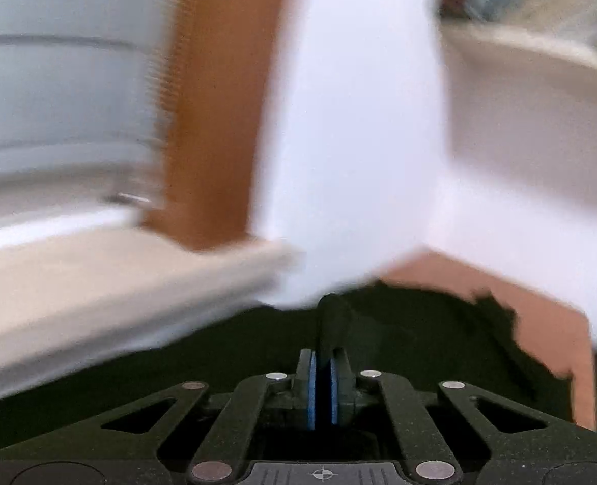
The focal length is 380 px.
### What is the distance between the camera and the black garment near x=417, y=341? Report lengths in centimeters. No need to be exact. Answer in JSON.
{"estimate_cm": 44}

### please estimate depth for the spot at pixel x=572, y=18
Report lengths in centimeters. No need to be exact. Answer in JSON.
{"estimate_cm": 41}

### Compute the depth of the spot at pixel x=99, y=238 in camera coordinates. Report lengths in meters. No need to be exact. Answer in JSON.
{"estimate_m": 0.33}

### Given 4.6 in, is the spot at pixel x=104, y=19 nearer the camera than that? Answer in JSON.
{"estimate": false}

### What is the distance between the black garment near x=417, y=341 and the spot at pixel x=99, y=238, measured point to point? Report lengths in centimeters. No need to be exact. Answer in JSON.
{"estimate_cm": 38}

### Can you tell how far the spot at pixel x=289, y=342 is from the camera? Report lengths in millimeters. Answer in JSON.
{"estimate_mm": 385}

